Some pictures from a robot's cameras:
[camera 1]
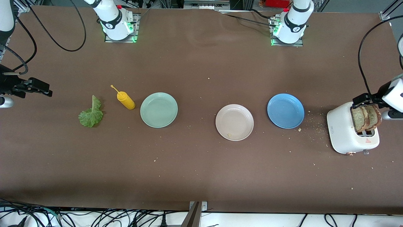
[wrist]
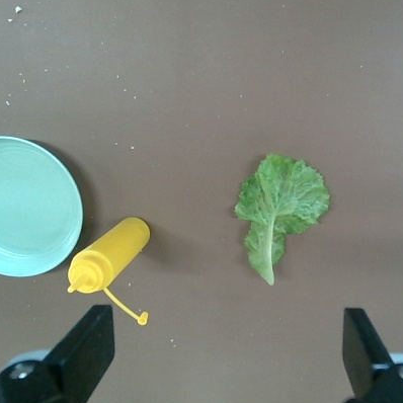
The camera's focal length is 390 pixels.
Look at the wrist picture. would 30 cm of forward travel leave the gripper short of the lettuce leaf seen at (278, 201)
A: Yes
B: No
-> A
